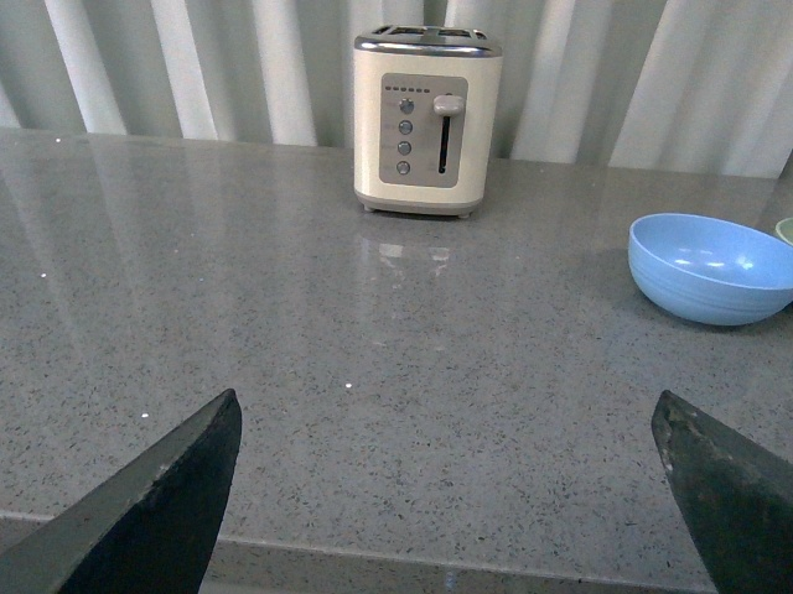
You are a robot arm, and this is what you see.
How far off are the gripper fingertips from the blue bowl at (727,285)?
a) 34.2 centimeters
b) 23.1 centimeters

a

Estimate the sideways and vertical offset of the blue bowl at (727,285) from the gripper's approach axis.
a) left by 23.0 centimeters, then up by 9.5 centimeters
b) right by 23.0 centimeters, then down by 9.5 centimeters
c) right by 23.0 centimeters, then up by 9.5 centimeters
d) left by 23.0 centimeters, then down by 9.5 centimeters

b

